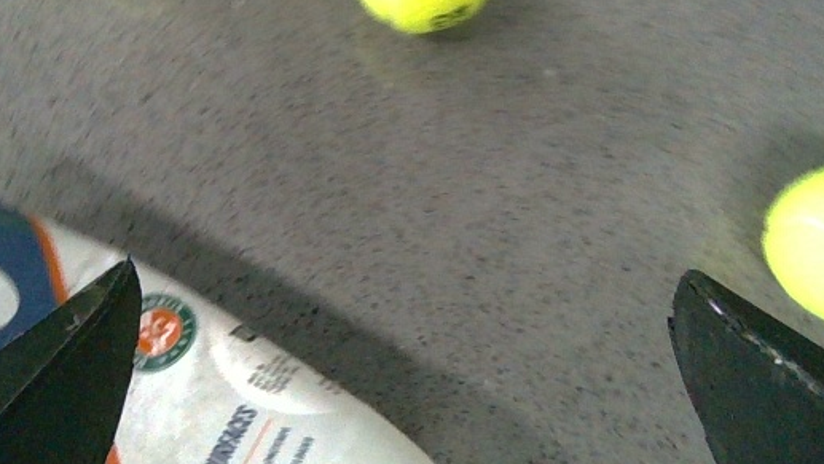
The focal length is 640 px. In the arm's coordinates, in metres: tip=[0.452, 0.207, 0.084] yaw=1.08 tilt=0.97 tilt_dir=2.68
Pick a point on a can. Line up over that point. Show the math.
Can: at (233, 428)
Going straight down, the gripper lands at: (374, 385)
Error right in the picture ≈ -0.047 m
Error up in the picture ≈ -0.018 m
Picture right, in the arm's axes = (cos(yaw), sin(yaw)) = (cos(1.08), sin(1.08)) = (0.471, 0.882)
Picture up, in the arm's axes = (-sin(yaw), cos(yaw)) = (-0.882, 0.471)
Move = error right × picture right + error up × picture up = -0.047 × (0.471, 0.882) + (-0.018) × (-0.882, 0.471) = (-0.006, -0.050) m
New position = tip + move = (0.452, 0.207) + (-0.006, -0.050) = (0.446, 0.157) m
Distance to move = √((-0.006)² + (-0.050)²) = 0.050 m
Lined up before moving (within 0.02 m)? 0.050 ≥ 0.02, so no
